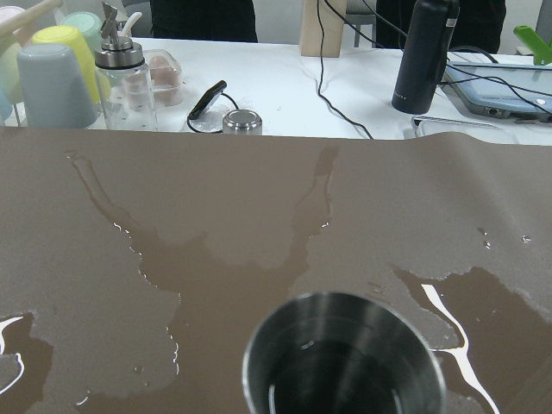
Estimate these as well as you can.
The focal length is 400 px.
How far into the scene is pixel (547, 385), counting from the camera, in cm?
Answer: Approximately 21.8 cm.
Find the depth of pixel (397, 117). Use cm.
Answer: The camera is 72.1 cm from pixel (397, 117).
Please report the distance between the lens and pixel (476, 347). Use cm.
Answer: It's about 23.5 cm away.
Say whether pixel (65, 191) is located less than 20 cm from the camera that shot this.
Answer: no
